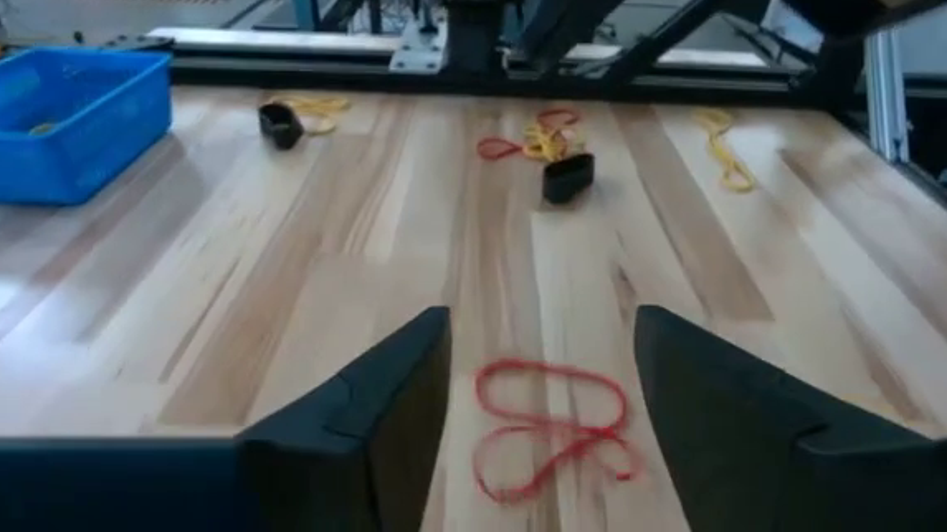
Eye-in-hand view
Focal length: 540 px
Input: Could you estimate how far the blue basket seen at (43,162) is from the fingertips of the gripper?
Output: Roughly 363 millimetres.
